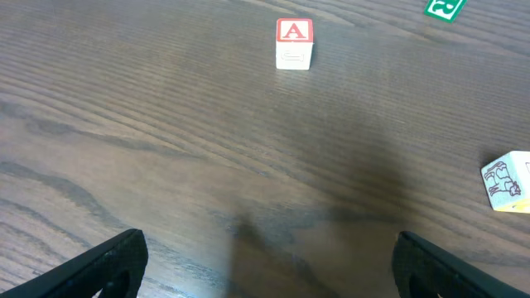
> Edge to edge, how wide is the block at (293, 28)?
0.029 meters
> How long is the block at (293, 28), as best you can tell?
0.041 meters
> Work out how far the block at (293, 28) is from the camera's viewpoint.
0.222 meters
